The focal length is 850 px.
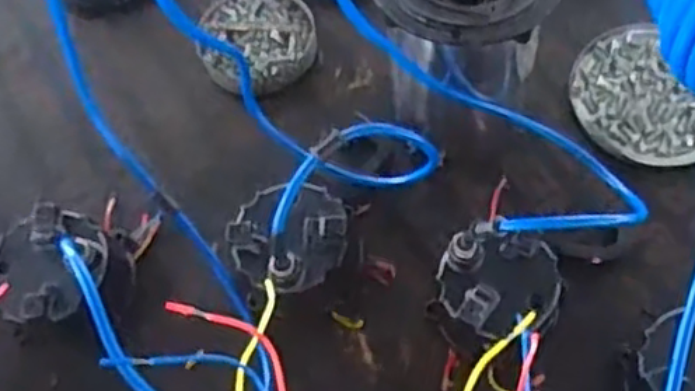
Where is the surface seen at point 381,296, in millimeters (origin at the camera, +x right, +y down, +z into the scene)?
(29, 82, 688)

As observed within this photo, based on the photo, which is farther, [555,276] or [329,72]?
[329,72]

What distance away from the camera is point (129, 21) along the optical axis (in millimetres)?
853

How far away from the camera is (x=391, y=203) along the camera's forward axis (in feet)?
2.35

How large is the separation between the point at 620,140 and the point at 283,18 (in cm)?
32.6

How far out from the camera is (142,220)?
2.408ft

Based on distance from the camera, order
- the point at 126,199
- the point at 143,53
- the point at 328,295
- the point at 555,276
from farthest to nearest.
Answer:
the point at 143,53, the point at 126,199, the point at 328,295, the point at 555,276

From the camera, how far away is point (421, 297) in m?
0.69

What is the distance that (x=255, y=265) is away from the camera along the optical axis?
646 mm

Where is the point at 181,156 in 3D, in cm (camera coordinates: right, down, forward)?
(-14.4, -3.5, 77.2)

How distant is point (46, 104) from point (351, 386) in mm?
384

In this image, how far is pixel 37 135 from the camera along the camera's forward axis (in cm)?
79.5

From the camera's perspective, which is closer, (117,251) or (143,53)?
(117,251)

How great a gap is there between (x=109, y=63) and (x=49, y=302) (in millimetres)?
271

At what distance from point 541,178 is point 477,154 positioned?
0.06 meters

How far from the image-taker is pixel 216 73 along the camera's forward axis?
78.8 centimetres

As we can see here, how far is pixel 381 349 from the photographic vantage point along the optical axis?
0.67 meters

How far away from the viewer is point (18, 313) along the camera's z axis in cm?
64.1

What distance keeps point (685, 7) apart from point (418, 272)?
0.39 meters

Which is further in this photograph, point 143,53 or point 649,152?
point 143,53

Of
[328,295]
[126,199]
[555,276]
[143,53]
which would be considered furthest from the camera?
[143,53]

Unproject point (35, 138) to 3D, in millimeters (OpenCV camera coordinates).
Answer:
(-274, -51, 794)

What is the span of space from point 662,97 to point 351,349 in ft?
1.15
